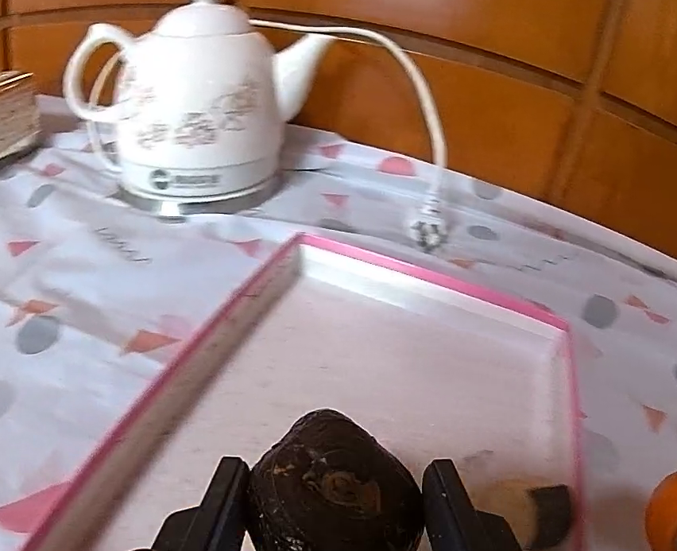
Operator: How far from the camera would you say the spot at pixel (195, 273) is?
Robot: It's about 30.5 cm away.
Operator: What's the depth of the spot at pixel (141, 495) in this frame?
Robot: Its depth is about 17.2 cm.
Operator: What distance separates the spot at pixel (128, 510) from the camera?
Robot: Around 16.5 cm.
